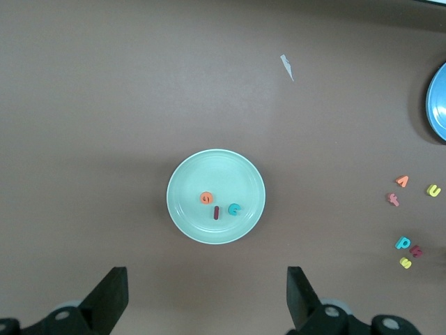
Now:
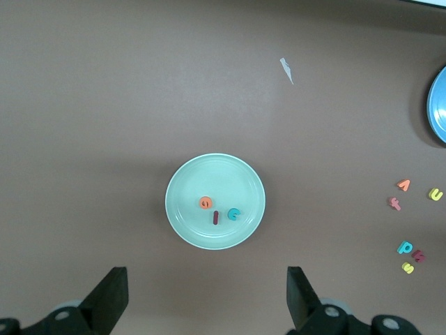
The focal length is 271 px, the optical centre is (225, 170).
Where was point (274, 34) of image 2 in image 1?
[274, 31]
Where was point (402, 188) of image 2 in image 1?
[400, 184]
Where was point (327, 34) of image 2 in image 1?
[327, 31]
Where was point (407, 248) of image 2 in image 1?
[405, 243]
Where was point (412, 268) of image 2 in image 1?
[409, 263]
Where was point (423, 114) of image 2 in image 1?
[422, 111]
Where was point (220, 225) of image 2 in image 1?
[221, 220]
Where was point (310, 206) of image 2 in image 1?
[309, 202]
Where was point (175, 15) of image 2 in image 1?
[177, 12]
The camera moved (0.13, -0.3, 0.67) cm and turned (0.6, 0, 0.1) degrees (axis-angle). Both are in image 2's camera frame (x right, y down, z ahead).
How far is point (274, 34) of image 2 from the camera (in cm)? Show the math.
In image 1: (274, 31)
Lens distortion: small
Corrected for the turn = (274, 31) rotated by (-0.6, 0, -0.1) degrees = (274, 34)
Parallax in x = 274 - 274 = 0 px, too small to triangulate
Estimated depth ~ 51.5 cm
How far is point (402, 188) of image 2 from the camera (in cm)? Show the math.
In image 1: (400, 184)
Lens distortion: small
Corrected for the turn = (400, 184) rotated by (-0.6, 0, -0.1) degrees = (400, 187)
Parallax in x = 400 - 402 = -2 px, too small to triangulate
Estimated depth ~ 58.7 cm
